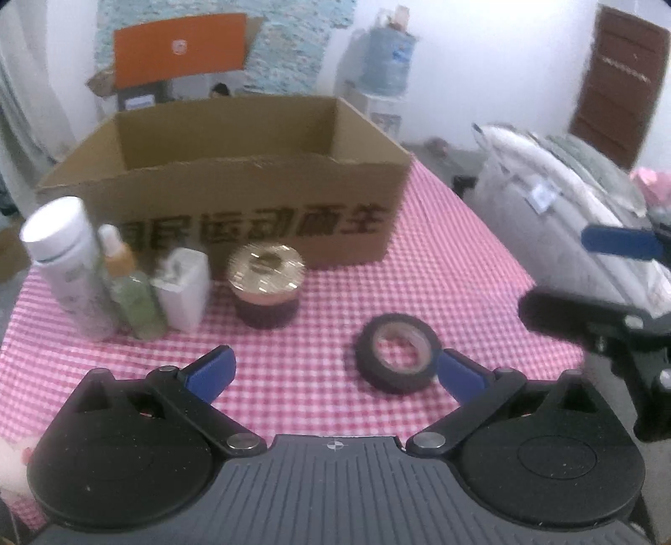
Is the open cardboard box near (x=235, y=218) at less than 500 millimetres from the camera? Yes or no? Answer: yes
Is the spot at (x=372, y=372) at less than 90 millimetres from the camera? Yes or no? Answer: no
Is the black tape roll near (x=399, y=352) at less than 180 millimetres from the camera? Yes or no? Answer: no
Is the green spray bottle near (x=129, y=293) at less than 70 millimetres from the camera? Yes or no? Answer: no
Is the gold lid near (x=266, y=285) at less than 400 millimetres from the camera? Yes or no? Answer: yes
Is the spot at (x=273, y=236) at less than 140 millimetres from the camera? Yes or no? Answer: no
